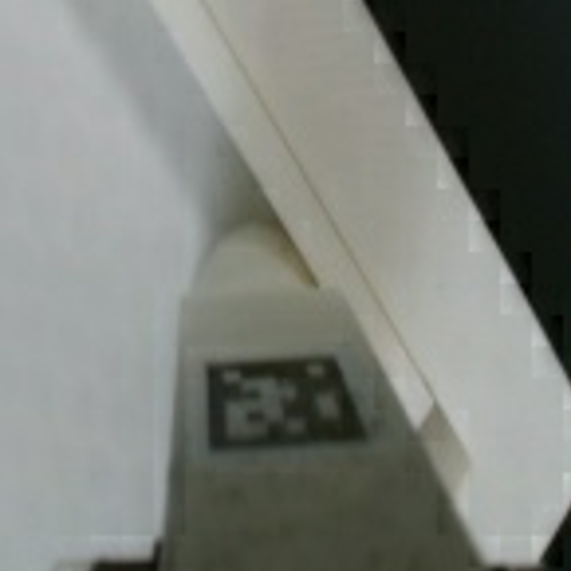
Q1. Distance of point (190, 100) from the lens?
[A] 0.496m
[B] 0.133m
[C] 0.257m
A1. B

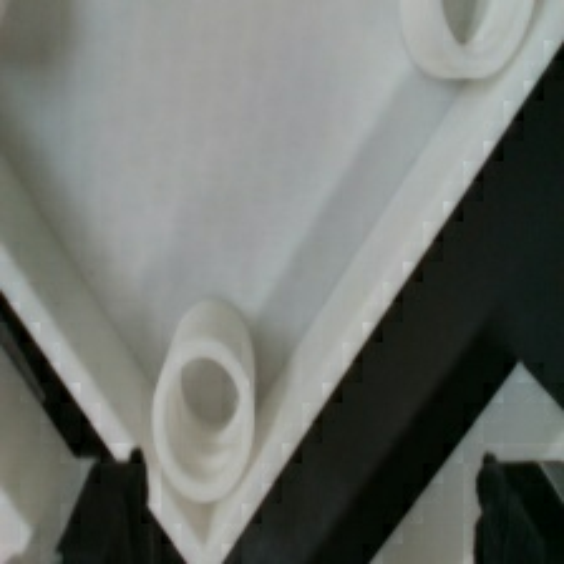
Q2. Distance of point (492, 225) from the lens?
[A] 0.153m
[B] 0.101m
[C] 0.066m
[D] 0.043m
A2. A

